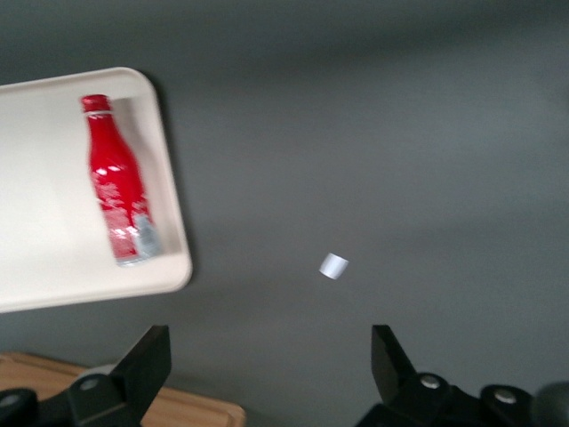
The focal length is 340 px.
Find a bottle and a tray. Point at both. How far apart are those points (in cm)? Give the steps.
Bottle: at (113, 166), depth ≈ 37.9 cm
Tray: at (56, 255), depth ≈ 42.8 cm
Offset in the image plane ≈ 14.4 cm
Depth offset = 42.8 - 37.9 = 4.9 cm
Total distance = sqrt(offset in the image plane^2 + depth offset^2) = sqrt(14.4^2 + 4.9^2) = 15.2 cm
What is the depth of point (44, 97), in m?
0.393
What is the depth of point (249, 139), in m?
0.401
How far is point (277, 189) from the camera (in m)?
0.411
